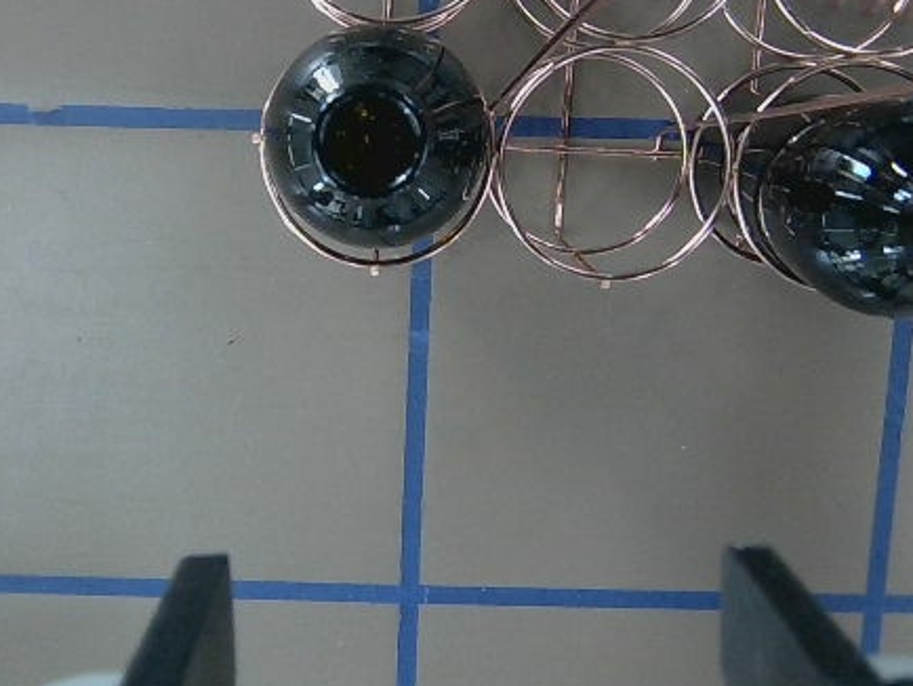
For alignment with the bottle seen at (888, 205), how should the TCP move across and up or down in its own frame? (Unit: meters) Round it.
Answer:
The alignment correction needed for the bottle seen at (888, 205) in the gripper's own frame is 0.13 m to the right and 0.05 m up.
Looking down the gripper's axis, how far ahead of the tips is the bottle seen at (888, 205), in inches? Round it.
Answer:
Projected onto the approach axis, the distance from the fingertips to the bottle seen at (888, 205) comes to 5 in.
